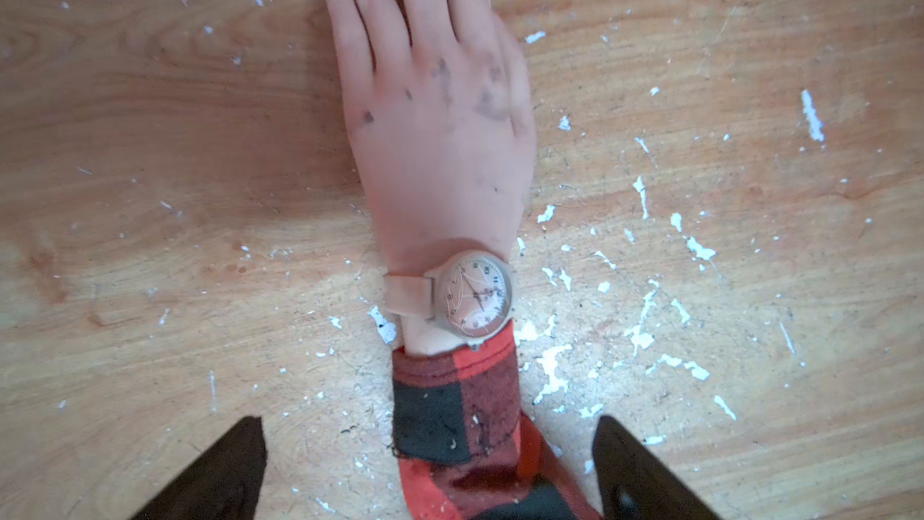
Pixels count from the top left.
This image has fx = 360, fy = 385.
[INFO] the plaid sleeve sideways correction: right: 3 cm
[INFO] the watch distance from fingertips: 5 cm
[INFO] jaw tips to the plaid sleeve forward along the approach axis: 2 cm
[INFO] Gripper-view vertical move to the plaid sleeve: down
